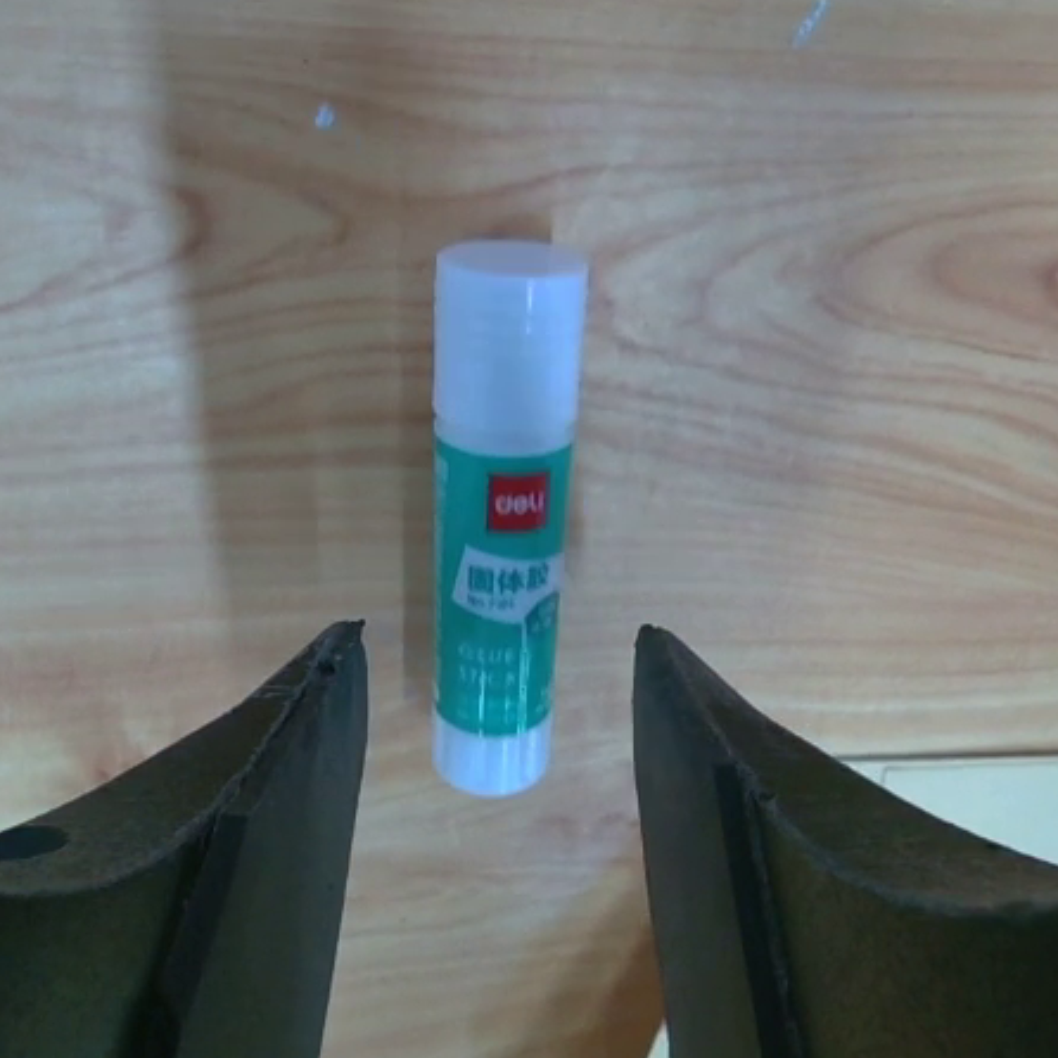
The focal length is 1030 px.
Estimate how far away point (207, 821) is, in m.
0.079
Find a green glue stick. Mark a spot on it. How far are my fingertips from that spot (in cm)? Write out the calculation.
Where the fingertips would meet: at (497, 645), depth ≈ 14.9 cm
Green glue stick: at (506, 283), depth ≈ 12.7 cm
Forward = object depth - fingertip depth = 12.7 - 14.9 = -2.2 cm
Right of the fingertips ≈ 0.1 cm
Down from the fingertips ≈ -4.7 cm
Distance = √(forward² + right² + down²) = √((-2.2)² + 0.1² + (-4.7)²) = 5.2 cm
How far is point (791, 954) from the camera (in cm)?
6.7
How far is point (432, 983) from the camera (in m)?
0.213
